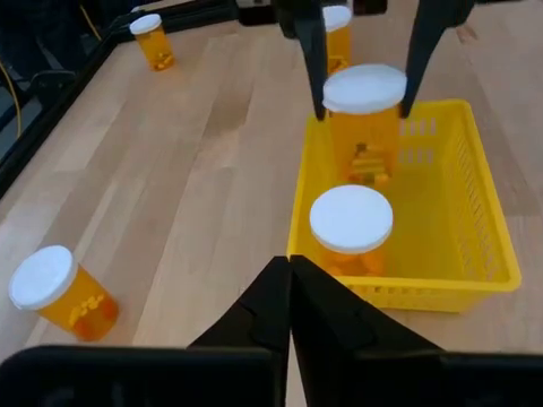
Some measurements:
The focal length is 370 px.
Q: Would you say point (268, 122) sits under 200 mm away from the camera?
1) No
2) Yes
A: 1) No
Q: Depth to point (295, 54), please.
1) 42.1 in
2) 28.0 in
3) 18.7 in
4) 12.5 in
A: 3) 18.7 in
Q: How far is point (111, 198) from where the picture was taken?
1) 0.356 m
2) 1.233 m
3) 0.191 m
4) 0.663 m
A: 1) 0.356 m
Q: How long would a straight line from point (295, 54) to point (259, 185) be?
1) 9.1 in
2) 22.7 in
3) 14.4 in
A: 1) 9.1 in
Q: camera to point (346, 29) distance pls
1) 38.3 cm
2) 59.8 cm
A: 1) 38.3 cm
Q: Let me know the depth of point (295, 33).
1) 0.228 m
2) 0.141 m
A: 1) 0.228 m
